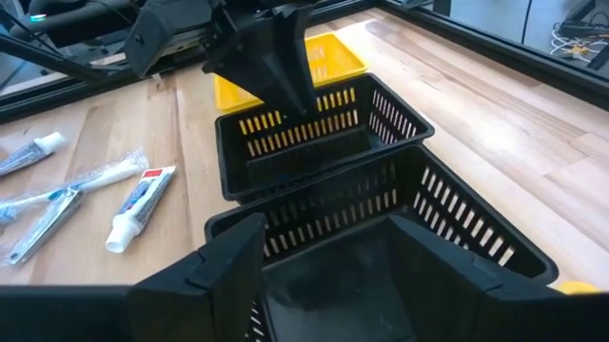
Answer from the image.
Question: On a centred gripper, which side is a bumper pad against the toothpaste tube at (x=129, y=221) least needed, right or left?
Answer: right

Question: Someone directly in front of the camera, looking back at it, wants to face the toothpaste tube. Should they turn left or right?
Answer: right

